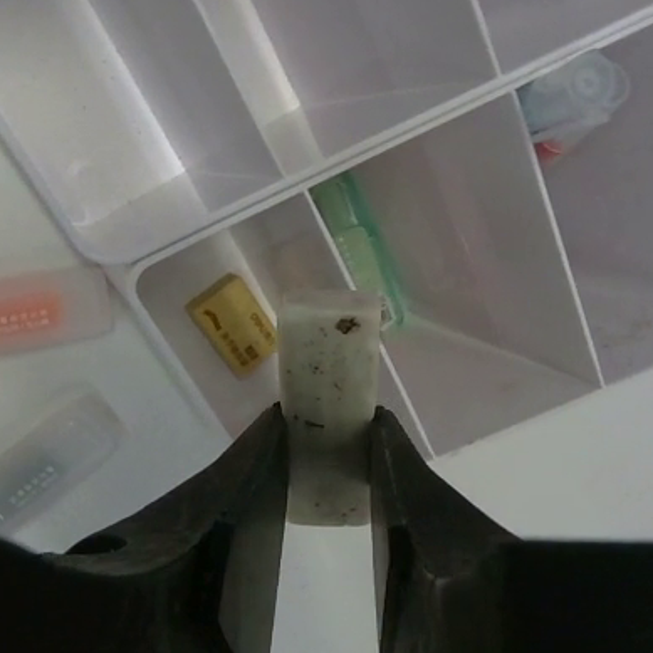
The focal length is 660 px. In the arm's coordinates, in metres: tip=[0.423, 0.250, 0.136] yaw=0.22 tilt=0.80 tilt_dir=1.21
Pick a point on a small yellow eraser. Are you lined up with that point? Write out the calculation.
Small yellow eraser: at (229, 314)
Where the gripper would land, going straight down: (327, 424)
Error right in the picture ~ 0.011 m (measured parallel to the ground, though from here the point appears left of the landing spot)
Error up in the picture ~ 0.007 m
Picture right, in the arm's axes = (cos(yaw), sin(yaw)) = (cos(0.22), sin(0.22)) = (0.976, 0.218)
Picture up, in the arm's axes = (-sin(yaw), cos(yaw)) = (-0.218, 0.976)
Move = error right * picture right + error up * picture up = 0.011 * (0.976, 0.218) + 0.007 * (-0.218, 0.976) = (0.009, 0.009) m
Goal = tip + move = (0.423, 0.250) + (0.009, 0.009) = (0.432, 0.259) m
Length of the move = sqrt(0.009**2 + 0.009**2) = 0.013 m
Lined up (within 0.02 m)? 0.013 < 0.02, so yes
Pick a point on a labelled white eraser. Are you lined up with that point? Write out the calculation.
Labelled white eraser: at (329, 328)
Where the gripper would land, going straight down: (327, 424)
Error right in the picture ~ -0.006 m
Error up in the picture ~ 0.025 m
Picture right, in the arm's axes = (cos(yaw), sin(yaw)) = (cos(0.22), sin(0.22)) = (0.976, 0.218)
Picture up, in the arm's axes = (-sin(yaw), cos(yaw)) = (-0.218, 0.976)
Move = error right * picture right + error up * picture up = -0.006 * (0.976, 0.218) + 0.025 * (-0.218, 0.976) = (-0.011, 0.023) m
Goal = tip + move = (0.423, 0.250) + (-0.011, 0.023) = (0.412, 0.273) m
Length of the move = sqrt((-0.011)**2 + 0.023**2) = 0.025 m
Lined up (within 0.02 m)? 0.025 >= 0.02, so no
